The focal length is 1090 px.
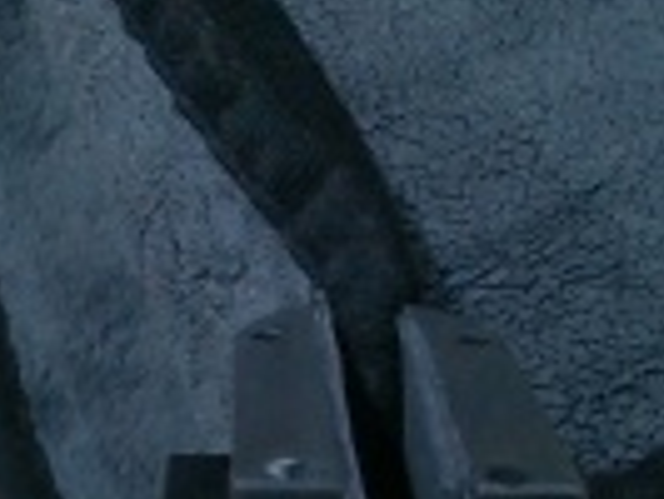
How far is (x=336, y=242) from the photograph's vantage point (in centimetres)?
11.9

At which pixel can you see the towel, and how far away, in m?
(596, 42), 0.177 m

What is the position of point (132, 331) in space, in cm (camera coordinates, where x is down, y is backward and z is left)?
(1.2, -15.7, 2.9)

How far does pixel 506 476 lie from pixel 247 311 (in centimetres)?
5.2

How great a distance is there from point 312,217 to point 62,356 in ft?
0.194

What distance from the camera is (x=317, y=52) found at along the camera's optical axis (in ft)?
0.599

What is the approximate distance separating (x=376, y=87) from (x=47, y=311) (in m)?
0.063

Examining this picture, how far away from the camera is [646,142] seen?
0.530 ft

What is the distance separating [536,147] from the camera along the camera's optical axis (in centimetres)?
16.4

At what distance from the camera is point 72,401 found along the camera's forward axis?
15.7 centimetres

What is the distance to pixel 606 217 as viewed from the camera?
0.149m

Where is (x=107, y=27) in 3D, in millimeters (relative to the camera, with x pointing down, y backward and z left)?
(-34, -167, 35)

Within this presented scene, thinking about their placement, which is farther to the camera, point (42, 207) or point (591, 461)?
point (42, 207)

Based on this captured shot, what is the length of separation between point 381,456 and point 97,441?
6.4 cm

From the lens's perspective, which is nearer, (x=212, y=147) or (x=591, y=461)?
(x=591, y=461)

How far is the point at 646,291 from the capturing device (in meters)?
0.134

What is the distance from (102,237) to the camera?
0.565 ft
